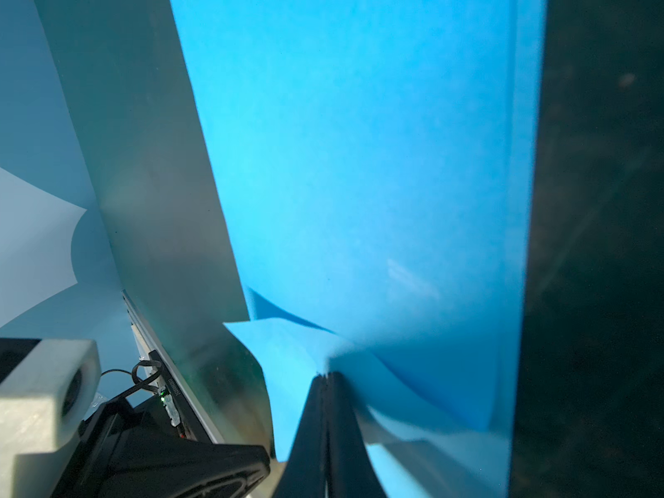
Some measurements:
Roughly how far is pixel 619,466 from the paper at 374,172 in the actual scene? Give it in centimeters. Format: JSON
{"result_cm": 6.2}
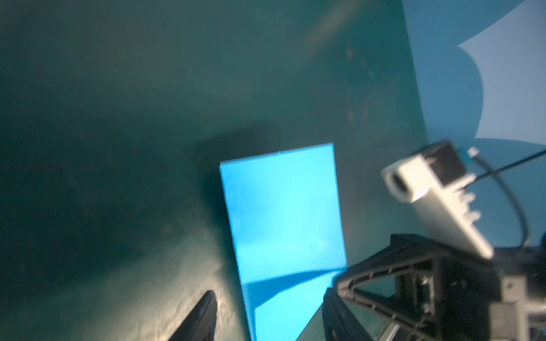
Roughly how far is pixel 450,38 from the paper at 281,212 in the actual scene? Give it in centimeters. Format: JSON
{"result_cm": 60.5}
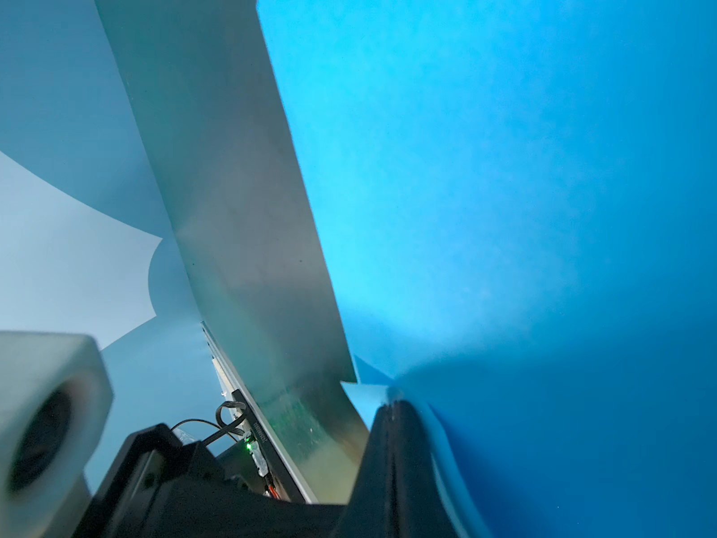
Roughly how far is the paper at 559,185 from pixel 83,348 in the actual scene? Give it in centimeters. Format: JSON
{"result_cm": 9.7}
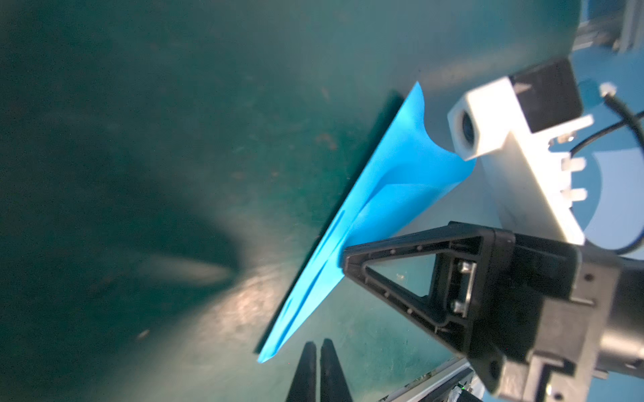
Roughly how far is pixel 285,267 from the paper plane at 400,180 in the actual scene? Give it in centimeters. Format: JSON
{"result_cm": 10.1}
